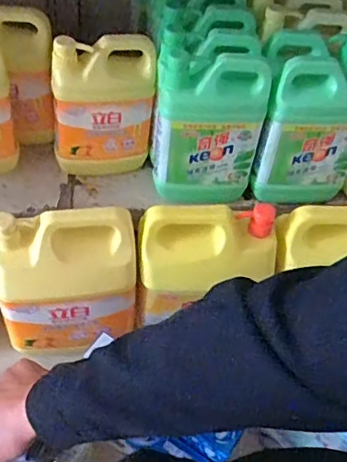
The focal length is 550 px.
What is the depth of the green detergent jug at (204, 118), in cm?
79.2
